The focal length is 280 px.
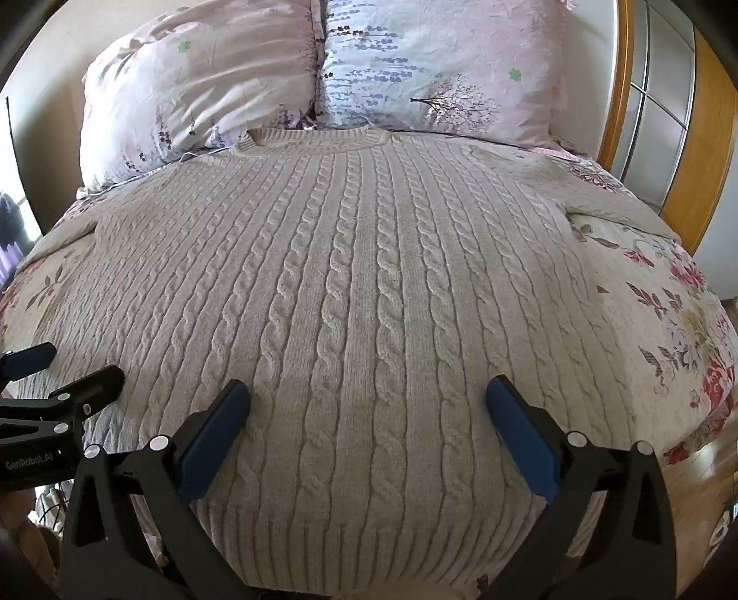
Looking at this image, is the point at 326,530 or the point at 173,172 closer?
the point at 326,530

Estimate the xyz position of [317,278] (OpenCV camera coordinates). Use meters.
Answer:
(-0.029, -0.012, 0.159)

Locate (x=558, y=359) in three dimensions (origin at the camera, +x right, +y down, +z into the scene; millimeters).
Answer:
(96, 30, 118)

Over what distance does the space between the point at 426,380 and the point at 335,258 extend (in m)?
0.09

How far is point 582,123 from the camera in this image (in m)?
0.41

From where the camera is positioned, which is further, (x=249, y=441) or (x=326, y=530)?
(x=249, y=441)

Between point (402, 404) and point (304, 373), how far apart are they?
44mm

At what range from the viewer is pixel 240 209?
222 millimetres

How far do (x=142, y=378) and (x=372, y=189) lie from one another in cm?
22.3

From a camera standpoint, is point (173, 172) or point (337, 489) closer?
point (337, 489)

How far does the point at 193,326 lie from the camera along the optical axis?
136mm

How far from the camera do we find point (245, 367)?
0.397ft

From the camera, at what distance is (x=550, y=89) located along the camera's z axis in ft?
0.94

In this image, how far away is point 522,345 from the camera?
0.411 feet

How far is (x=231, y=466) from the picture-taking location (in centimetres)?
9.1

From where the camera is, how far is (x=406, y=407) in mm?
110

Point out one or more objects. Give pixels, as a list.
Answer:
- wooden-framed wardrobe (669, 116)
- floral bedspread (664, 296)

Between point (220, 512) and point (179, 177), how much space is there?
1.269ft
